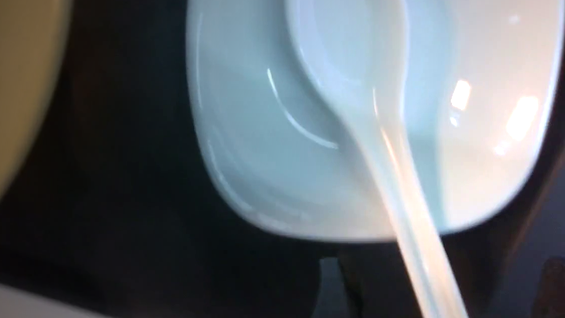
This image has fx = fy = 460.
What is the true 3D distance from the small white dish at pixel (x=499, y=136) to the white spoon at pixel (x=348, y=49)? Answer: 2.8 inches
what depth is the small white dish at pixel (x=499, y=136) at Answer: 7.5 inches
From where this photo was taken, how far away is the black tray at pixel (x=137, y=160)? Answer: 7.6 inches
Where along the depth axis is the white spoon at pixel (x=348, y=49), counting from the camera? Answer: 7.3 inches
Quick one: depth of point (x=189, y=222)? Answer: 7.9 inches
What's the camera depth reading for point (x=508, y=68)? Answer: 7.3 inches
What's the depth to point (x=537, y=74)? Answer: 7.2 inches
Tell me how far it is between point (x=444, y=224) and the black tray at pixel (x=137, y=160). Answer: 5.3 inches
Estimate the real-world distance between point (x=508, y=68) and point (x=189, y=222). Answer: 5.8 inches
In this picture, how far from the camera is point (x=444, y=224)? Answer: 7.7 inches
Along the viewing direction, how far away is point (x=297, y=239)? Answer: 7.8 inches
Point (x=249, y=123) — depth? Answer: 7.5 inches
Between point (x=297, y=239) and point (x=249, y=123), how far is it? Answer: 2.2 inches
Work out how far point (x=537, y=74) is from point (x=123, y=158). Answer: 6.8 inches
